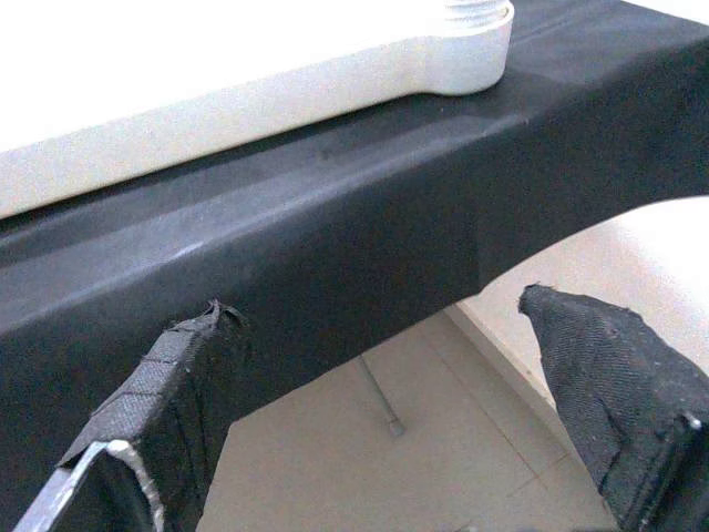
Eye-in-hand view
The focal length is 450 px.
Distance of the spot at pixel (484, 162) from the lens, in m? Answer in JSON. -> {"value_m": 0.236}
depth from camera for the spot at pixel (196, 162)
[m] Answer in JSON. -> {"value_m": 0.244}
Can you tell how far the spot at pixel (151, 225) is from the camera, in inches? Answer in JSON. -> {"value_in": 8.3}
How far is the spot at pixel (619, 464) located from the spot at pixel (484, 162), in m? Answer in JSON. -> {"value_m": 0.186}
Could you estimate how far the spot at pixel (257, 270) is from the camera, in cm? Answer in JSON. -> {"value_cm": 20.7}
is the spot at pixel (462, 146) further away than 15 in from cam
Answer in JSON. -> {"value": false}
